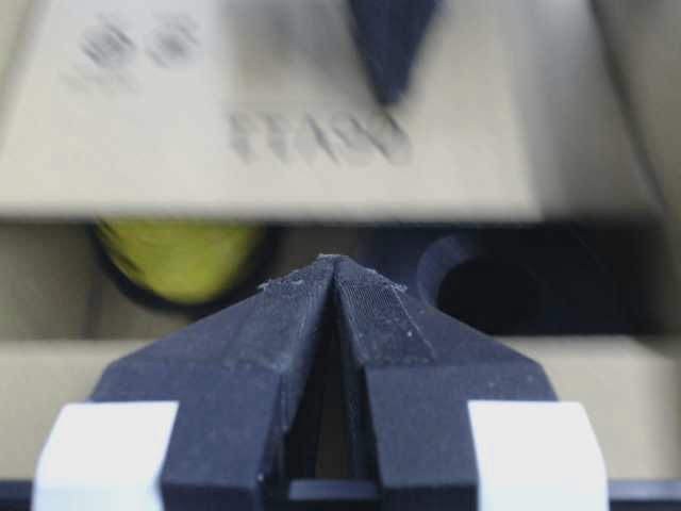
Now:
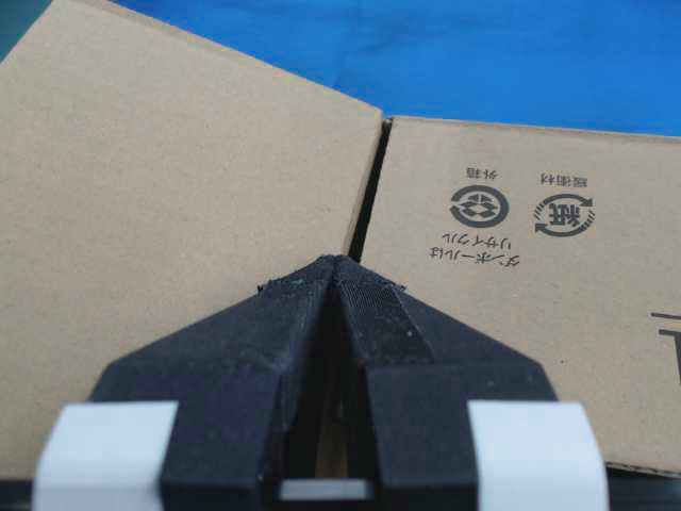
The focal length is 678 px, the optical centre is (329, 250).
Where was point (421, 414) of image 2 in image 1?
on the gripper
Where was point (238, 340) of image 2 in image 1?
on the gripper
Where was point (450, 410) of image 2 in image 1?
on the gripper
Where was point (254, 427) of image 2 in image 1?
on the gripper
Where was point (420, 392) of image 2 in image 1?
on the gripper
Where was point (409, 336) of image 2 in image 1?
on the gripper
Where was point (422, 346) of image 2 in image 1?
on the gripper
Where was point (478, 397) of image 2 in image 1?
on the gripper
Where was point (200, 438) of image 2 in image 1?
on the gripper
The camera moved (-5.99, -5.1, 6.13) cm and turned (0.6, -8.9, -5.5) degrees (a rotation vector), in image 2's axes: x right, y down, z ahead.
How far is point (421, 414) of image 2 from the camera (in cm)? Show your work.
Match in image 1: it moves with the camera, so can't triangulate
Depth ≈ 7.1 cm
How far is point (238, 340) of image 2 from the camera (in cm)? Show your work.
Match in image 1: it moves with the camera, so can't triangulate
Depth ≈ 8.9 cm
